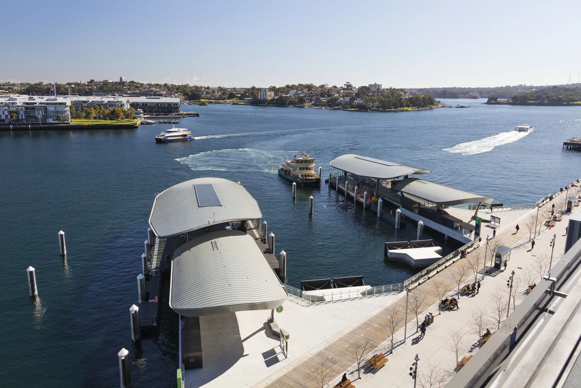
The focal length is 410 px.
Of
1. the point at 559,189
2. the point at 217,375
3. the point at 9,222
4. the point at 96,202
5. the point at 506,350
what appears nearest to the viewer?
the point at 506,350

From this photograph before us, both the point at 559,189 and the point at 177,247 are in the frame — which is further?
the point at 559,189

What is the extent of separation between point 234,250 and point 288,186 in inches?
1879

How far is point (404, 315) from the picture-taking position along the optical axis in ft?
94.2

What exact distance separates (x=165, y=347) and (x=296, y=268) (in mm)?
16243

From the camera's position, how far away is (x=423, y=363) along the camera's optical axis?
23.2m

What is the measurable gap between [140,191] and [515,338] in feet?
231

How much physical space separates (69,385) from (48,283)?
1555cm

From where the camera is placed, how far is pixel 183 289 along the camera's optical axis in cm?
2609

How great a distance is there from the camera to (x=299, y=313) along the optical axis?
2936 centimetres

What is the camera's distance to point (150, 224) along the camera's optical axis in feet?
124

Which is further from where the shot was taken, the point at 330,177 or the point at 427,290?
the point at 330,177

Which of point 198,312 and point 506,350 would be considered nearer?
point 506,350

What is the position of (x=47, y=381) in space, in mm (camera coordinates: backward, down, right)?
(-26156, 11859, -15384)

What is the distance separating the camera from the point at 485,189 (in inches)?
3036

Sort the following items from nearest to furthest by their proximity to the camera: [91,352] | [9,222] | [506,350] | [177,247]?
1. [506,350]
2. [91,352]
3. [177,247]
4. [9,222]

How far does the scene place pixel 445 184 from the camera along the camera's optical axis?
7969 cm

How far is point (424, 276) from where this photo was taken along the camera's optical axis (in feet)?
115

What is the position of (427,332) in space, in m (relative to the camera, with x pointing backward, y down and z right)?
(-26.45, 8.83, 8.73)

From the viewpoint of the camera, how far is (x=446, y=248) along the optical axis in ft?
157

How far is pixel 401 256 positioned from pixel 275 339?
73.5ft

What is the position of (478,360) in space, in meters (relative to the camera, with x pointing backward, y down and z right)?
(-7.45, 2.99, 3.38)

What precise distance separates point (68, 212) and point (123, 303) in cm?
2900
